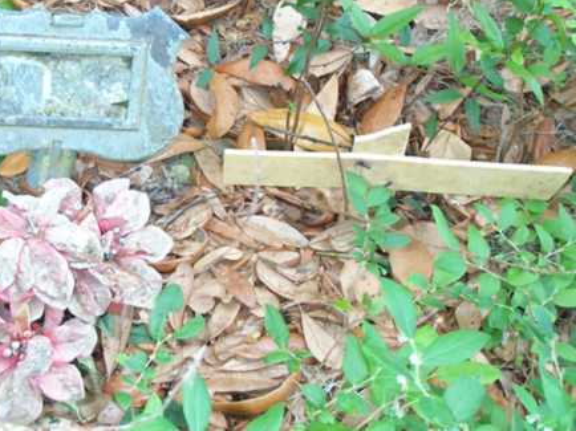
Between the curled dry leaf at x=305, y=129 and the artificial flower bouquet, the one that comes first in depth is the artificial flower bouquet.
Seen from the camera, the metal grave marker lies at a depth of 875 millimeters.
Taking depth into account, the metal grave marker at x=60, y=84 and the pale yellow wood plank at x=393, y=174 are 228 millimeters apart.
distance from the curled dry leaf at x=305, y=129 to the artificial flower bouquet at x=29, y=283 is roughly 248 millimeters
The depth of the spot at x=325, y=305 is 906 millimeters.
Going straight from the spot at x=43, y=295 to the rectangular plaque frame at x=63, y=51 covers 160 millimeters.
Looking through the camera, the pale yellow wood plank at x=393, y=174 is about 914 millimeters away.
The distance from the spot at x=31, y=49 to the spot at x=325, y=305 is 254 millimeters.
